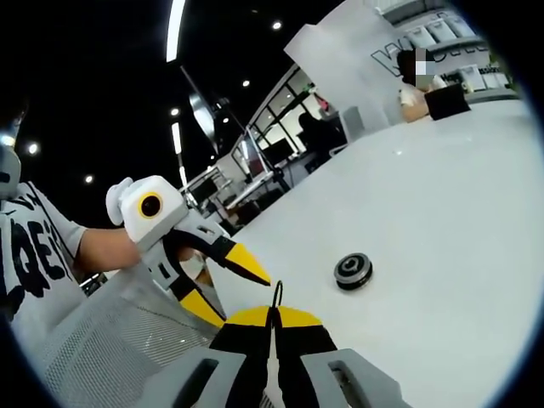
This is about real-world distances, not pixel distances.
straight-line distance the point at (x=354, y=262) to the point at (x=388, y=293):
54 mm
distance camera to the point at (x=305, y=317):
84 mm
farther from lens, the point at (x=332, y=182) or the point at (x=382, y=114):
the point at (x=382, y=114)
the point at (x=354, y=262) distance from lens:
177 mm
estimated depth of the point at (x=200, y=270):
809 mm
